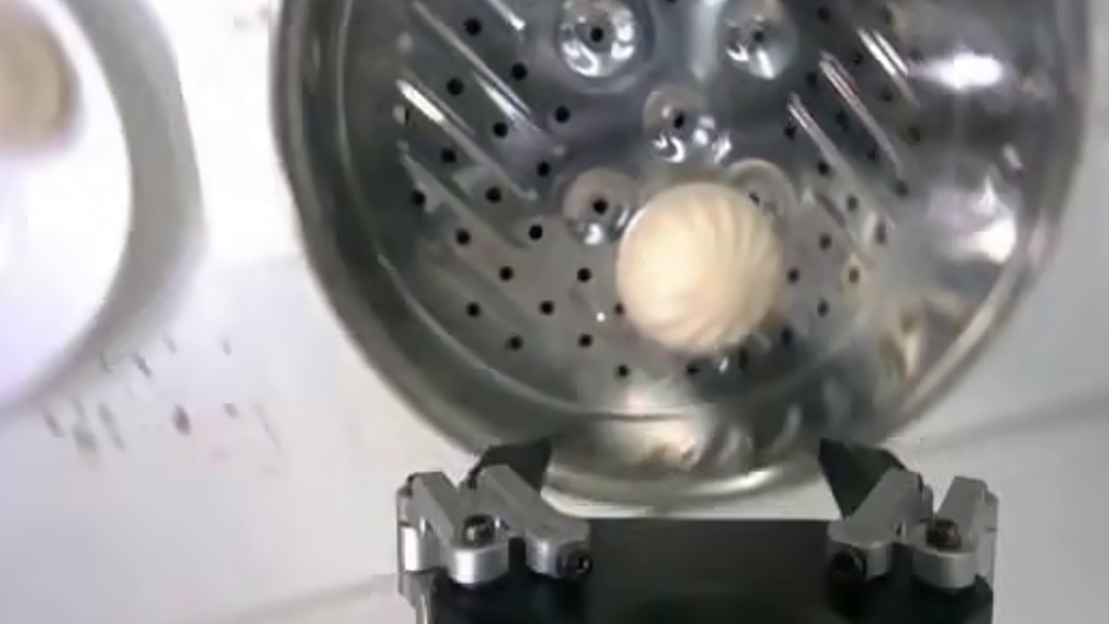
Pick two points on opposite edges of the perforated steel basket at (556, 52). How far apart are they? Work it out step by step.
True size ~ 29.2 cm
Edges: (297, 195), (1065, 195)
Apparent size = 1065 - 297 = 768 px
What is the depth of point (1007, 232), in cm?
30.2
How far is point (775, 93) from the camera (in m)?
0.324
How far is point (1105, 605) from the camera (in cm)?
41.9
